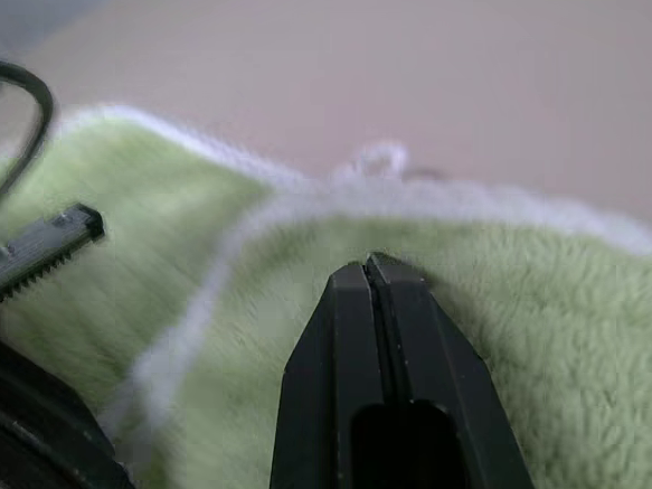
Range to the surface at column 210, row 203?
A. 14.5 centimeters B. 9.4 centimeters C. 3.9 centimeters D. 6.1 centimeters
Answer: A
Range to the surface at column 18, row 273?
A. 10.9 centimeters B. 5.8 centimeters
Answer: A
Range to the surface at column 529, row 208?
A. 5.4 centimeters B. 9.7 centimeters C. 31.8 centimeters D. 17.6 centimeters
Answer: B
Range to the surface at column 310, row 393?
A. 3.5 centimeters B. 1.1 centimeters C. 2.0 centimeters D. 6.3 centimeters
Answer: D
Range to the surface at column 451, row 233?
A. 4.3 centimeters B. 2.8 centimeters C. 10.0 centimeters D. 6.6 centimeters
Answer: C
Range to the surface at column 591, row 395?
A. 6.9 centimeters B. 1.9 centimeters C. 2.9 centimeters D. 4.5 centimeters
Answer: A
